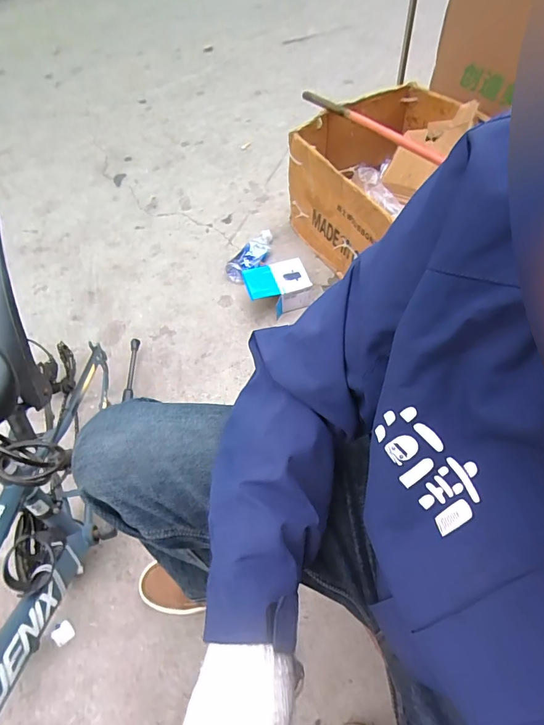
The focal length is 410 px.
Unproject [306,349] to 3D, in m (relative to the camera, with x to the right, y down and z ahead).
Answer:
(0.030, -0.011, 0.354)

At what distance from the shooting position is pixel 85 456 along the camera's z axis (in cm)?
39.9

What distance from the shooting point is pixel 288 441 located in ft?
1.168

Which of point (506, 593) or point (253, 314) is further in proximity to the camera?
point (253, 314)

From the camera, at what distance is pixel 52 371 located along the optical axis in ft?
3.315

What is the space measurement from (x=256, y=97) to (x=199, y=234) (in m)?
0.715

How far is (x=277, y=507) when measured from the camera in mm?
336

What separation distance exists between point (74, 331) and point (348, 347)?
3.412 feet

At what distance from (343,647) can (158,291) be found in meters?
0.987

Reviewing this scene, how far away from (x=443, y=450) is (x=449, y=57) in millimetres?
1273

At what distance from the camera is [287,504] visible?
13.30 inches

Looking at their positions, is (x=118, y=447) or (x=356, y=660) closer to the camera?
(x=118, y=447)

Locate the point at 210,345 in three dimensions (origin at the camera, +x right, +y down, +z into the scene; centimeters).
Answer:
(-16.3, -4.5, 108.6)

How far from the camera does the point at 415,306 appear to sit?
22.0 centimetres

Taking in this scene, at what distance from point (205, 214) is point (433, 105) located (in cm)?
73.2

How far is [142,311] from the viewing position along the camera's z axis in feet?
3.858

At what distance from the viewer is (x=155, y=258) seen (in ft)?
4.237

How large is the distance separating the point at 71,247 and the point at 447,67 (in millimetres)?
1221

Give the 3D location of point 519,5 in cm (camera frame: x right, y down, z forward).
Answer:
(66.4, -95.9, 109.8)

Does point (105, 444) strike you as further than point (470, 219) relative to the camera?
Yes

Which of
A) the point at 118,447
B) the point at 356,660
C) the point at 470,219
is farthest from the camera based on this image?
the point at 356,660

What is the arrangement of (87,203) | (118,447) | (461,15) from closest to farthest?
(118,447) → (461,15) → (87,203)

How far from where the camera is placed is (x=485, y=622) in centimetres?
20.1
